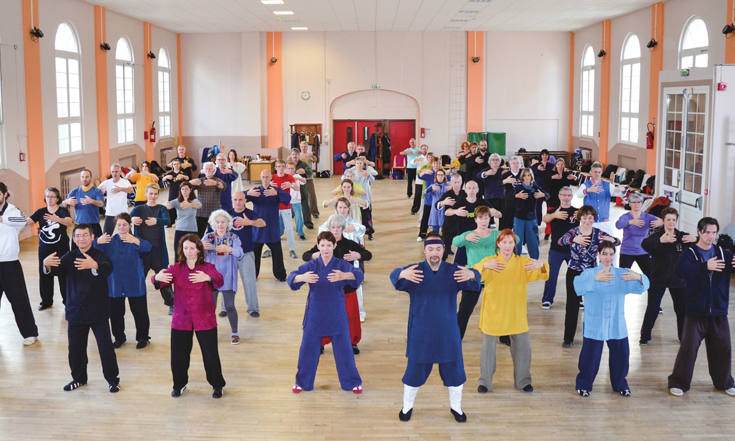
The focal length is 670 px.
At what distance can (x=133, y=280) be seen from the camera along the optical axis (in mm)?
6969

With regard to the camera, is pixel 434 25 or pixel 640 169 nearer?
pixel 640 169

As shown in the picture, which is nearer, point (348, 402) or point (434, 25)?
point (348, 402)

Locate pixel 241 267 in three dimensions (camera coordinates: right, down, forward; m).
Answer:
(-1.52, 0.57, 8.09)

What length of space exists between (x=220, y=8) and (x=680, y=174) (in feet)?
37.5

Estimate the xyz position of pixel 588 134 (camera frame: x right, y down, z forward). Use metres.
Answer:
(7.09, -2.76, 21.50)

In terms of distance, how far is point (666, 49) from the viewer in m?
15.8

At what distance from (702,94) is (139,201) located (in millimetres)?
9235

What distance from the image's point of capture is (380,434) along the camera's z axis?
5379 mm

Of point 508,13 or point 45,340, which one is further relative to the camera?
point 508,13

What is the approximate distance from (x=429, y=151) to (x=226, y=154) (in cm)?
674

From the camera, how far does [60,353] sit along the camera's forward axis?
23.4 feet

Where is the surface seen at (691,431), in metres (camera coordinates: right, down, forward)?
(2.61, 1.70, 5.42)

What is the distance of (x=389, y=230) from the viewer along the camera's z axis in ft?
45.2

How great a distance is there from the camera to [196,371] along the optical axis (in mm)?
6652

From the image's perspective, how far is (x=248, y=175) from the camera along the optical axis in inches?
850

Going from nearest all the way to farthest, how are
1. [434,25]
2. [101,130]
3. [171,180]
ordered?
[171,180]
[101,130]
[434,25]

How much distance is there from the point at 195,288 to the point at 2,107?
906 cm

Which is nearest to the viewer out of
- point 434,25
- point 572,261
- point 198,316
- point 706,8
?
point 198,316

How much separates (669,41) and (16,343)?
14733 millimetres

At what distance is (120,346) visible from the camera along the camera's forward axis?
23.9ft

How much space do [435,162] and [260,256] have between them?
4.02 metres

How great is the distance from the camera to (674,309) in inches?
289
